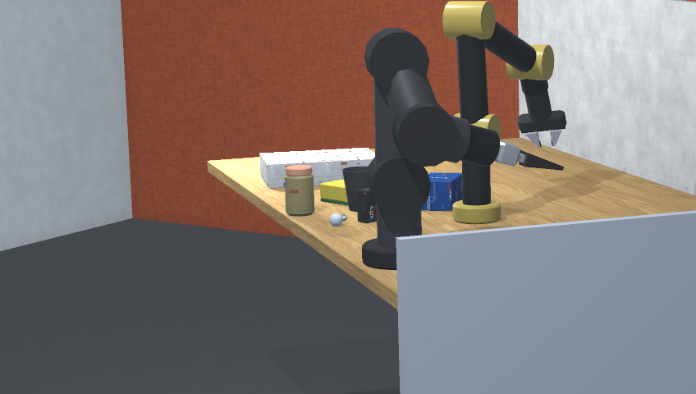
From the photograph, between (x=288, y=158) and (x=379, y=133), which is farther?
(x=288, y=158)

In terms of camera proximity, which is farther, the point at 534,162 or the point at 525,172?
the point at 525,172

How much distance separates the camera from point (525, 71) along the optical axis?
348.1 centimetres

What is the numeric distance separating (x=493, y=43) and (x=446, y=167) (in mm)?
736

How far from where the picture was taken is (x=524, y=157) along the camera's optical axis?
2.87m

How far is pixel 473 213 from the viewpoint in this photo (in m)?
3.28

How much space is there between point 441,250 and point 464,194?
2.082 feet

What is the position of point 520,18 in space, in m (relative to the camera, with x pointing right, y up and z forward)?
(0.461, 0.476, 4.377)

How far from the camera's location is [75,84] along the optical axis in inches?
275.52

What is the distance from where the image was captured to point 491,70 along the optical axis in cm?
614.7

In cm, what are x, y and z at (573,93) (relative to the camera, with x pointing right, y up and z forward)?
(56.1, 25.9, 408.8)

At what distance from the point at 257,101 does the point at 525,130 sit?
3.32m

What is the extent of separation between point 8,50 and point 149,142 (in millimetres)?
826

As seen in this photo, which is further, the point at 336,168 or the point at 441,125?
the point at 336,168

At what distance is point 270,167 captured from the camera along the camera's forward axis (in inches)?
148.00

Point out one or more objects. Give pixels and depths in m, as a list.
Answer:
- jar (299, 190): 3.406 m
- bulb (337, 219): 3.290 m

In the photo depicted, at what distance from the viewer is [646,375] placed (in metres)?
2.83

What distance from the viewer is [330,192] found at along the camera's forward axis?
356.0 cm
